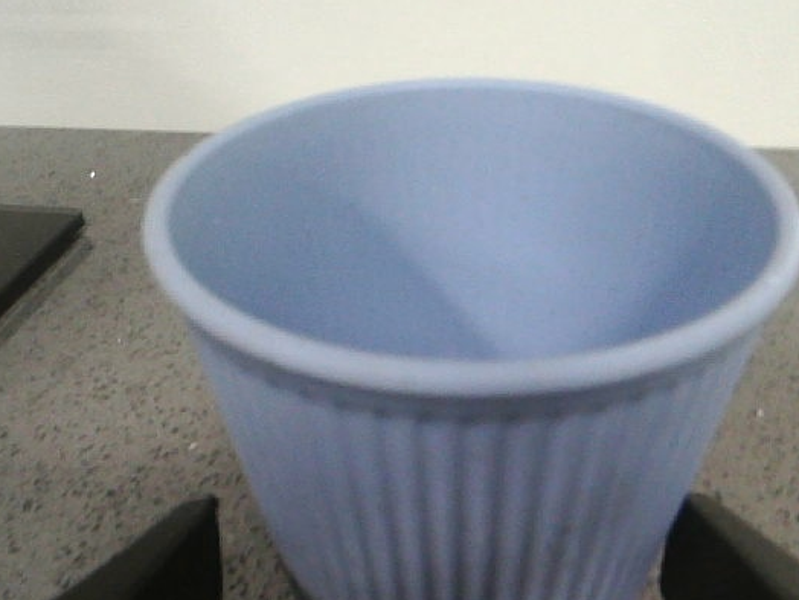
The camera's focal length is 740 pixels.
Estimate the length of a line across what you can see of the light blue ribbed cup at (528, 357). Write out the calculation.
True size ≈ 8.5 cm
Edge pixels: (407, 82), (634, 598)
Apparent size = sqrt((634 - 407)^2 + (598 - 82)^2) = 564 px
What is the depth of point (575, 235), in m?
0.124
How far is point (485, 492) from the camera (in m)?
0.076
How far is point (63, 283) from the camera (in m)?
0.289
